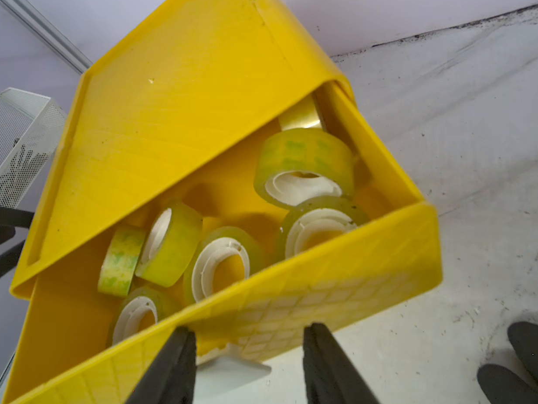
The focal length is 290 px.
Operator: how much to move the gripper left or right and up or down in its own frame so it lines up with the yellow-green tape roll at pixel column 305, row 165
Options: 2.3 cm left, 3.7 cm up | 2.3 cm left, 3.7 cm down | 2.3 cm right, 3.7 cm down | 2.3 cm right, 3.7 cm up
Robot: 2.3 cm right, 3.7 cm up
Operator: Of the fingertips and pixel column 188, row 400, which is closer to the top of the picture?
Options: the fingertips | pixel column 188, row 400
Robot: the fingertips
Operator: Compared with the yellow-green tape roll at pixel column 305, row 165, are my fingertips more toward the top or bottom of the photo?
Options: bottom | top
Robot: bottom
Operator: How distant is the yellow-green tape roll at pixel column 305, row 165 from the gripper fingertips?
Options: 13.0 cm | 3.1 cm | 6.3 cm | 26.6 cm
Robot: 6.3 cm
